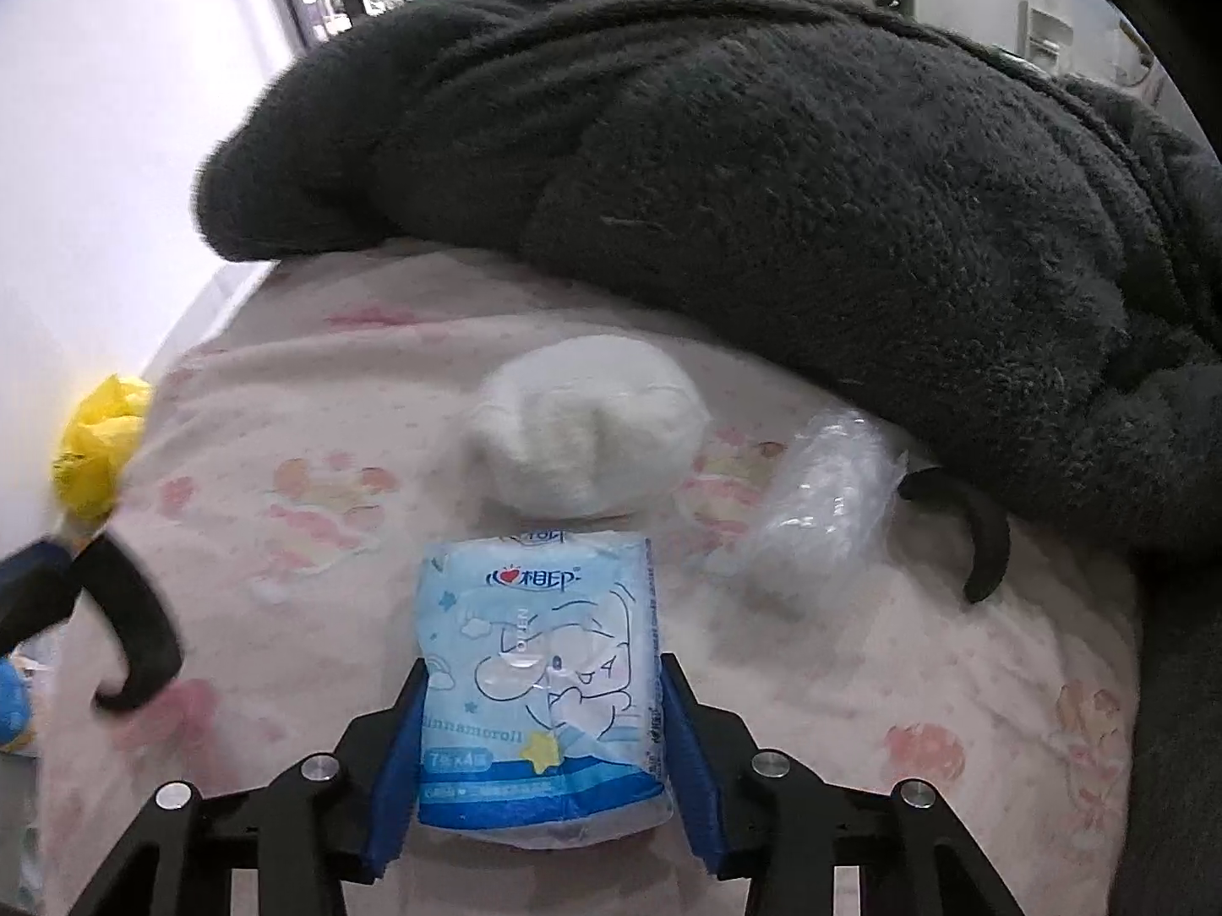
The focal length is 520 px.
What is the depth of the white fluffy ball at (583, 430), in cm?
14.2
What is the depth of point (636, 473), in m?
0.134
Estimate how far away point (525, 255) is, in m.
0.235
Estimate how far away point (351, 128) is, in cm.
20.0
